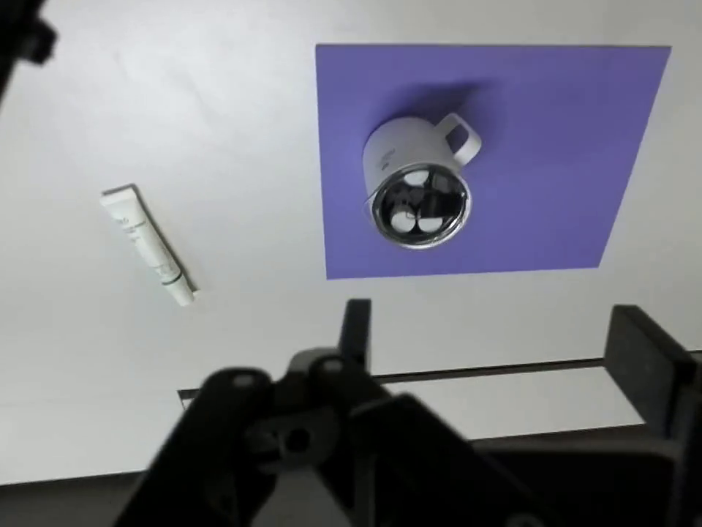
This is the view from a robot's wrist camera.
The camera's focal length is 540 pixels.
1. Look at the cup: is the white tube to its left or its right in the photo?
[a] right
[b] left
[b]
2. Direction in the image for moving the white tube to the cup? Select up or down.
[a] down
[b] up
[b]
